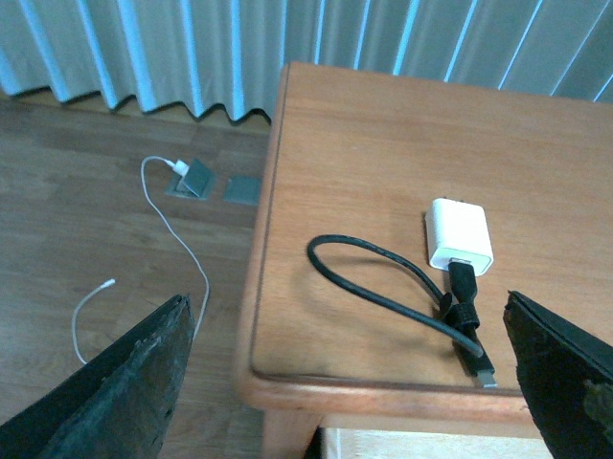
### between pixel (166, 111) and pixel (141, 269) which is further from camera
Pixel (166, 111).

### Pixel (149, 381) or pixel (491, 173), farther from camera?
Pixel (491, 173).

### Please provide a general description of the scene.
A white, block-shaped object and a bundled black cable rest on a brown wooden table with rounded edges. To the left, white cables lie on a wood-patterned floor, and pale blue curtains hang in the background. Two dark gripper fingers are visible at the lower left and lower right.

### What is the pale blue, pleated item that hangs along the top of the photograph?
It is a curtain.

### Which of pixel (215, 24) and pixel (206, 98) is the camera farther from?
Pixel (206, 98).

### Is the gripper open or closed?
The gripper is open.

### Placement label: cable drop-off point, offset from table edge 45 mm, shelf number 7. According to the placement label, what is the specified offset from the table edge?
The specified offset from the table edge is 45 mm.

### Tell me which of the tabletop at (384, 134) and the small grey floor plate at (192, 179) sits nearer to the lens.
The tabletop.

